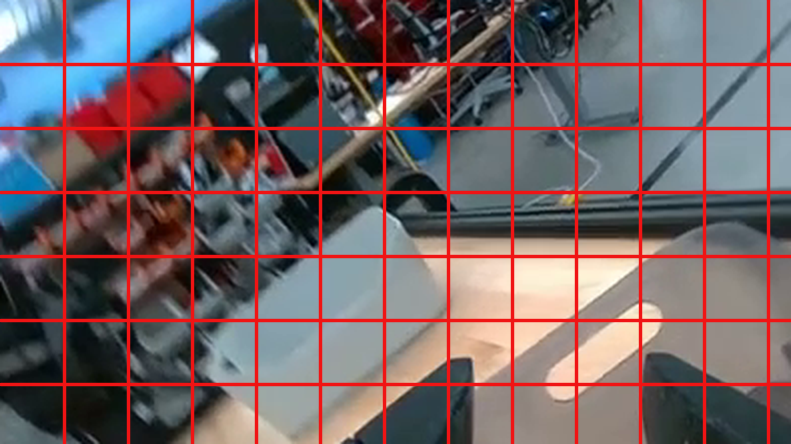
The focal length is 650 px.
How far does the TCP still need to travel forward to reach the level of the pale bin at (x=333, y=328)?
about 364 mm
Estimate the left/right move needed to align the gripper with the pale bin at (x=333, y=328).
left: 137 mm
